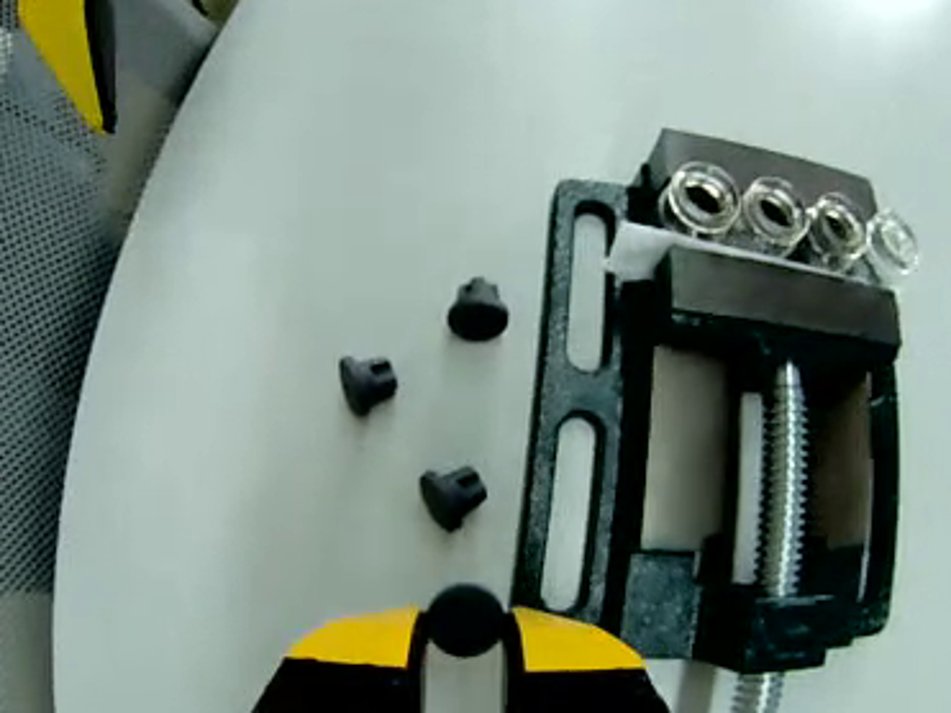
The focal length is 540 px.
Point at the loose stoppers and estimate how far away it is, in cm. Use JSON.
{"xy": [452, 498], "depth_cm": 15.1}
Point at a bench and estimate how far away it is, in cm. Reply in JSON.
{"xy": [378, 85], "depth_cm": 21.4}
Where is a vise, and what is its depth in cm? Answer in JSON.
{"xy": [772, 319], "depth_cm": 12.8}
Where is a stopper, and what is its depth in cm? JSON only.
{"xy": [465, 614], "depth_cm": 11.3}
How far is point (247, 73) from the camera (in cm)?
22.5
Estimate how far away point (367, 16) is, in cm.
23.1
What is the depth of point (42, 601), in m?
0.168
